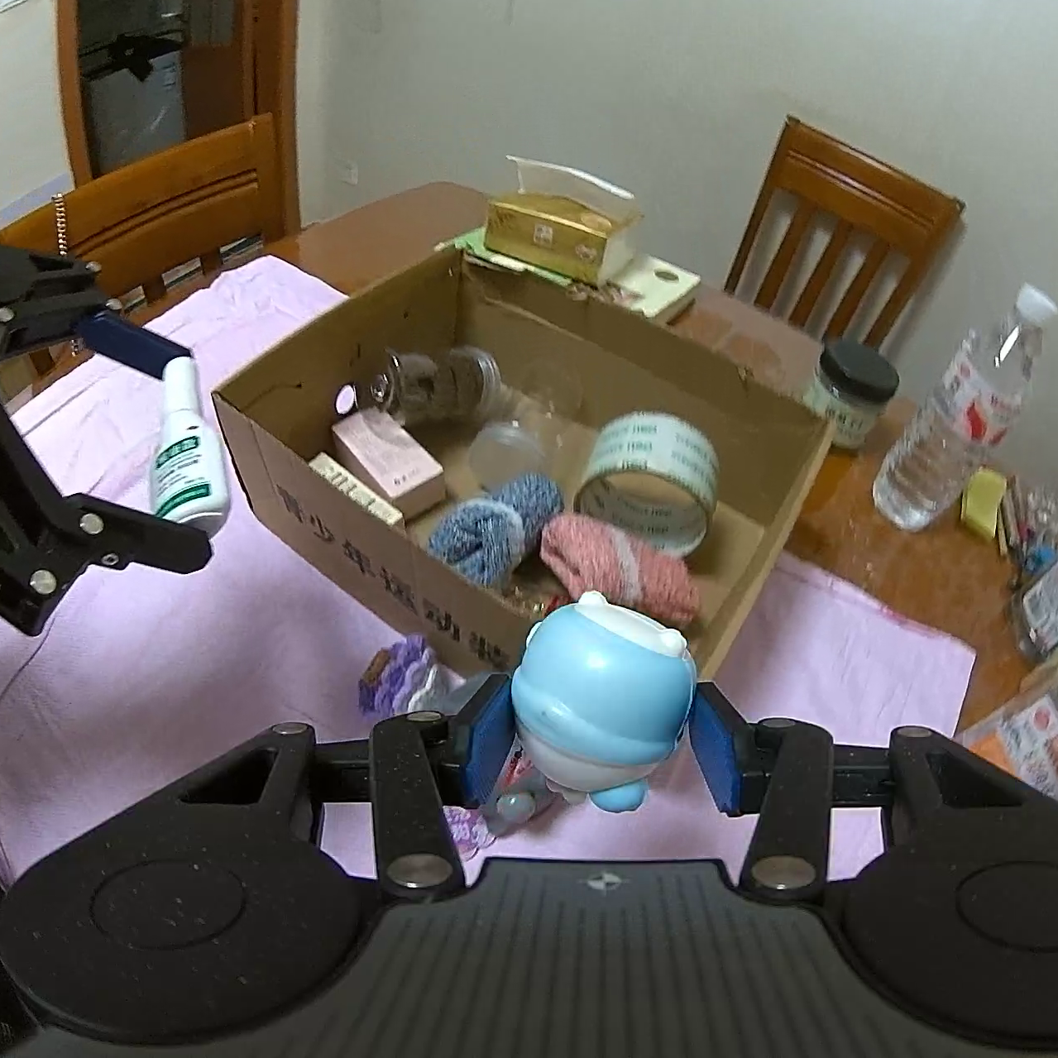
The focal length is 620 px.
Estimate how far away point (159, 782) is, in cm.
24.5
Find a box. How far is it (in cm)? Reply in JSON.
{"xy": [277, 409], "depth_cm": 32.6}
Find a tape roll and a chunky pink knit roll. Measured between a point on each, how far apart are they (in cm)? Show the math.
Tape roll: pixel (635, 495), depth: about 41.7 cm
Chunky pink knit roll: pixel (590, 555), depth: about 31.4 cm
Gap across the image: about 4.9 cm
Depth gap = 41.7 - 31.4 = 10.3 cm
Straight-line distance = sqrt(gap across the image^2 + depth gap^2) = sqrt(4.9^2 + 10.3^2) = 11.4 cm
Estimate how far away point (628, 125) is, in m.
1.154
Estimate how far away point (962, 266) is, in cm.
96.5
